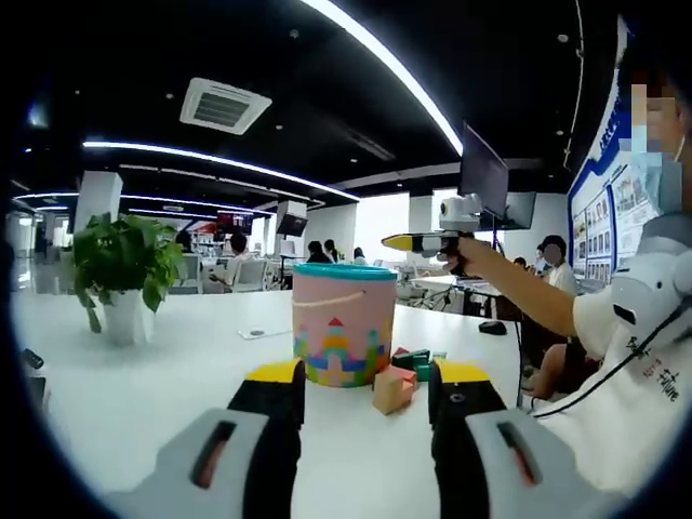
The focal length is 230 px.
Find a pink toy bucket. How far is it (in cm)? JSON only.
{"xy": [344, 330], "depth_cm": 34.5}
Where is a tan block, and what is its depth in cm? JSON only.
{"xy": [391, 390], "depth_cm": 27.6}
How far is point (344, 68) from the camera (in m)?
1.703
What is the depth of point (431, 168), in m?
4.073
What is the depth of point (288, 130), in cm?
295.9
